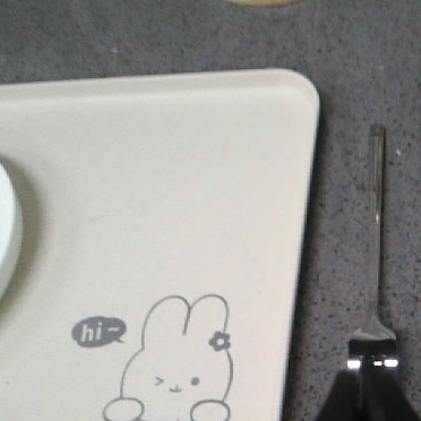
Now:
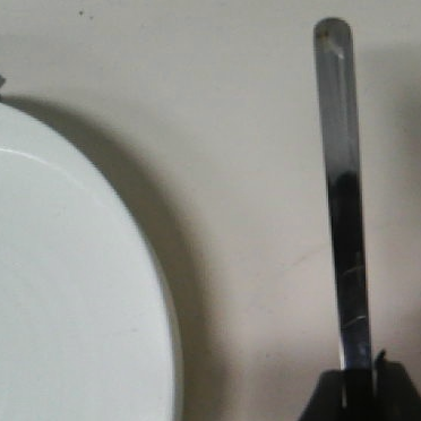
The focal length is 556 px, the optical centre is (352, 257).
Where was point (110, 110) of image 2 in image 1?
[21, 154]
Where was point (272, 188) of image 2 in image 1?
[85, 189]
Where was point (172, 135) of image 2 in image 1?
[46, 165]
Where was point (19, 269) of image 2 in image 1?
out of view
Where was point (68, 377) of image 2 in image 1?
out of view
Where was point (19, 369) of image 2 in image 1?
out of view
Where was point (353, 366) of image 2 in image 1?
on the gripper
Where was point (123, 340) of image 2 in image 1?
out of view
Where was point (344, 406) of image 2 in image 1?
on the gripper
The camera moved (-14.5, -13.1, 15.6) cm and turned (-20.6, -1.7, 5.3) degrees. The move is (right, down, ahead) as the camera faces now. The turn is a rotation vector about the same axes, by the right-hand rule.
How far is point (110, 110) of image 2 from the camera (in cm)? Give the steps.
Match in image 1: (21, 154)
Lens distortion: small
With the camera's turn undone = (21, 154) rotated by (20.6, 1.7, -5.3) degrees = (-18, -37)
Disparity in y = -37 − 110 = -147 px
Pixels from centre = -37 − 257 = -294 px
Depth = (focal length × move down − pixels from centre × move ahead) ÷ disparity = (556 × (-13.1) − (-294) × 15.6) ÷ (-147) = (-7283.6 − (-4586.4)) ÷ (-147) = -2697.2 ÷ (-147) = 18.3 cm
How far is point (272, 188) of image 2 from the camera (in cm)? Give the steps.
Match in image 1: (85, 189)
Lens distortion: small
With the camera's turn undone = (85, 189) rotated by (20.6, 1.7, -5.3) degrees = (62, -2)
Disparity in x = 62 − 272 = -210 px
Pixels from centre = 62 − 352 = -290 px
Depth = (focal length × move right − pixels from centre × move ahead) ÷ disparity = (556 × (-14.5) − (-290) × 15.6) ÷ (-210) = (-8062 − (-4524)) ÷ (-210) = -3538 ÷ (-210) = 16.8 cm
